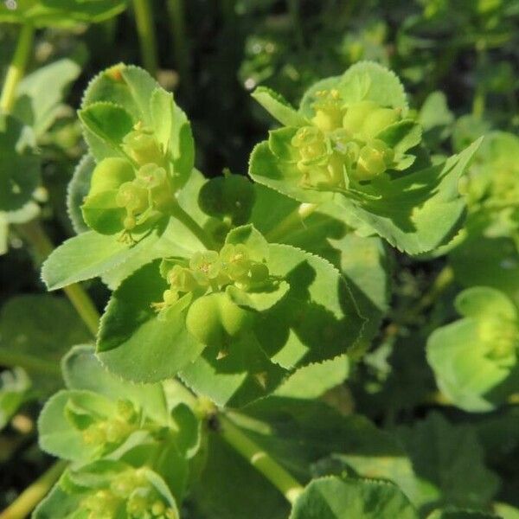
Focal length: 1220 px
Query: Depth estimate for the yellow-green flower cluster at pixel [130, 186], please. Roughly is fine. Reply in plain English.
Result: It's roughly 3 in from the lens.
